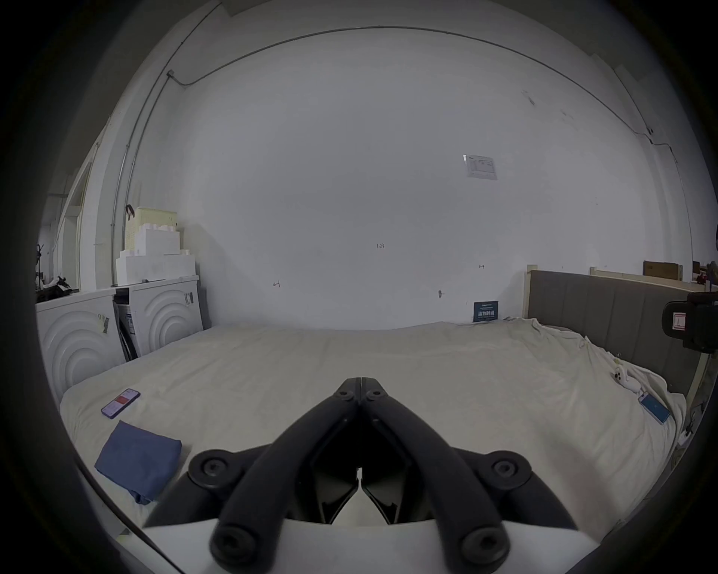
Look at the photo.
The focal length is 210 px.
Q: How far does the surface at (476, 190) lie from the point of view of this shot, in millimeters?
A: I'd estimate 1067 mm.
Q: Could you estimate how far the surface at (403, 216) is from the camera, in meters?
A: That's 1.131 m.
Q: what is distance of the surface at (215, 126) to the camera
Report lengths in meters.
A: About 1.139 m.
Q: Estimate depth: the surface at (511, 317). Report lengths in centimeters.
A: Maybe 105.2 cm.
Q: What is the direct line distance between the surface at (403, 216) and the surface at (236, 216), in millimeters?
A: ~1074 mm
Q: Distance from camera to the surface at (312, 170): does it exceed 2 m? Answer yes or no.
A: No.
